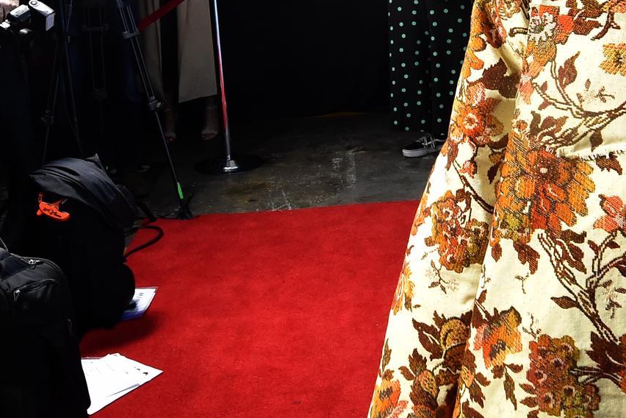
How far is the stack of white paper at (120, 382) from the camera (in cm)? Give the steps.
Edge pixels: (83, 372), (162, 372)
Real size ≈ 21.8 cm
Size in the image = 162 - 83 = 79 px
Focal length ≈ 970 px
Depth = focal length * real size / size in the image = 970 * 21.8 / 79 = 267.7 cm
